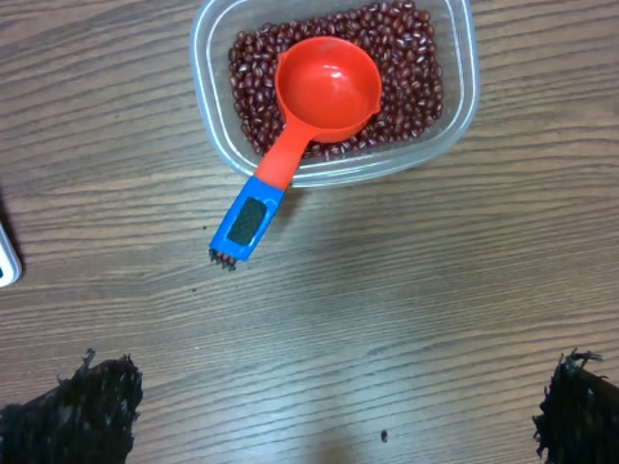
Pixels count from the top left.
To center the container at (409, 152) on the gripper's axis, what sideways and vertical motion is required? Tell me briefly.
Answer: Go 35 mm right and 10 mm up.
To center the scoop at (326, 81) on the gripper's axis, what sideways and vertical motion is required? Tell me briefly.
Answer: Go 15 mm left and 46 mm up.
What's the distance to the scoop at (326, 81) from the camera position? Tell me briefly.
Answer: About 272 mm from the camera.
